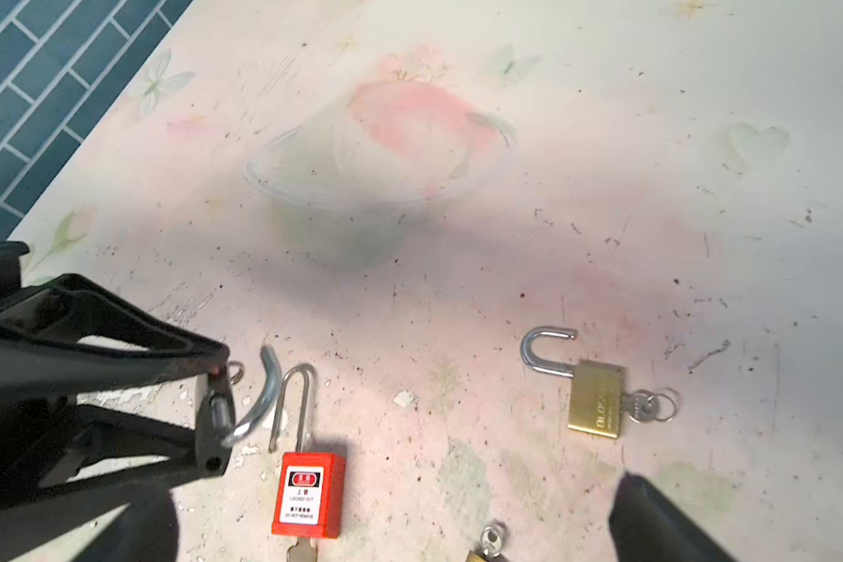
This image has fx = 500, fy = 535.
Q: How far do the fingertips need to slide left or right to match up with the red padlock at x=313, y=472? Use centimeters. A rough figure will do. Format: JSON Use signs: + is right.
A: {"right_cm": -4}
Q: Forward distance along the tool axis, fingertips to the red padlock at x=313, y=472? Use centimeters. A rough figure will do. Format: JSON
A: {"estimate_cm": 16}
